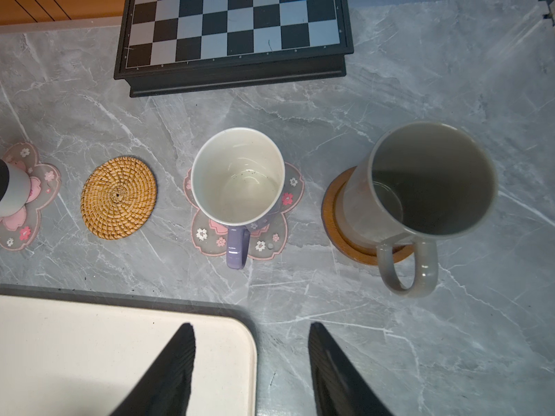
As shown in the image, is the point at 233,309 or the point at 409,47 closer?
the point at 233,309

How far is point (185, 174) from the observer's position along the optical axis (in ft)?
0.988

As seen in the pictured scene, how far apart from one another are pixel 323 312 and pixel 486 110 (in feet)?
0.992

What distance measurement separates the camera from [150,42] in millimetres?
303

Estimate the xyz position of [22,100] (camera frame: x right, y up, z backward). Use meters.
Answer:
(-0.416, 0.165, -0.331)

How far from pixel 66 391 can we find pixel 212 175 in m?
0.288

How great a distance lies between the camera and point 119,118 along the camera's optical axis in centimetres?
32.0

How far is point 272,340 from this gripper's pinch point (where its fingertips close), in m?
0.188

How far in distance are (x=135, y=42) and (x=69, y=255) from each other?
0.289 m

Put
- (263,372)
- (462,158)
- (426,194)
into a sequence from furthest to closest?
1. (263,372)
2. (426,194)
3. (462,158)

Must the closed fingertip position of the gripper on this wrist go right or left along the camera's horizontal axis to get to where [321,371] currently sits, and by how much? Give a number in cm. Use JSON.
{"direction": "right", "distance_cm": 2.6}

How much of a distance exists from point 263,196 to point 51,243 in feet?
0.958

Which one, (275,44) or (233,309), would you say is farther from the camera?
(275,44)

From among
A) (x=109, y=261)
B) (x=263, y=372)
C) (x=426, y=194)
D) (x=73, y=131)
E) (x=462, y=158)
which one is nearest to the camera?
(x=462, y=158)

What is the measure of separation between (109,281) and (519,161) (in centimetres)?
50.5

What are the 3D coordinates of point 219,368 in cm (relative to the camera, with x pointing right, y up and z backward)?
(-6.5, -16.3, -25.2)

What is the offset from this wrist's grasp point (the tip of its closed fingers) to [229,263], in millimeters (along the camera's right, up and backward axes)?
(-33, 0, -118)

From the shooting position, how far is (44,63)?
0.344m

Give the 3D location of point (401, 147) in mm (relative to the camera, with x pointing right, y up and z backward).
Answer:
(100, 47, -204)

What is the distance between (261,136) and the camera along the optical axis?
0.702 feet

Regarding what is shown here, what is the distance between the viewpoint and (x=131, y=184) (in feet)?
0.963

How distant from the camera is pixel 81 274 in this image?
0.903 ft

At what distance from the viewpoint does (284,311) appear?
0.876ft

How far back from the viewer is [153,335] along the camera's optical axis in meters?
0.259

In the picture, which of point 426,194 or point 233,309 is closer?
point 426,194

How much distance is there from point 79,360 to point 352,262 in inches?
13.20

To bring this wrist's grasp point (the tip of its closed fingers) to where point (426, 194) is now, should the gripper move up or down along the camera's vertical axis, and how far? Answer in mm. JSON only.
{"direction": "up", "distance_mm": 60}
